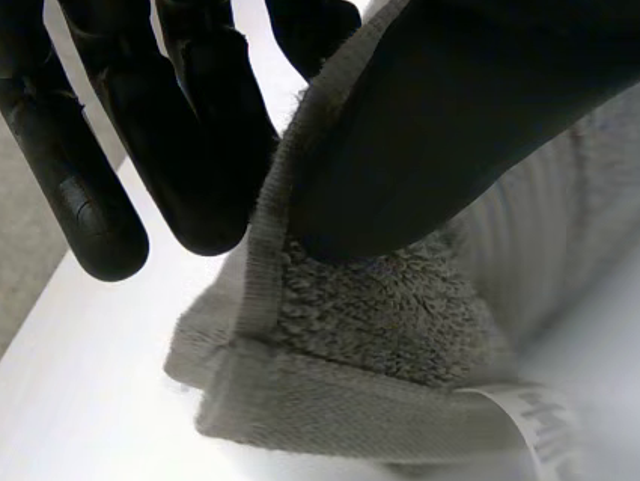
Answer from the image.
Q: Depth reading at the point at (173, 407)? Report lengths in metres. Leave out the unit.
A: 0.383
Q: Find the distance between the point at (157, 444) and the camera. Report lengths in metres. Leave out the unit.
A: 0.371
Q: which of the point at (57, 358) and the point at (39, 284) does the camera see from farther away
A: point at (39, 284)
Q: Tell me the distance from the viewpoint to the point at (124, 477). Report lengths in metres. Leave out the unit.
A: 0.376
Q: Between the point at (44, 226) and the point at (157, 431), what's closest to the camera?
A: point at (157, 431)
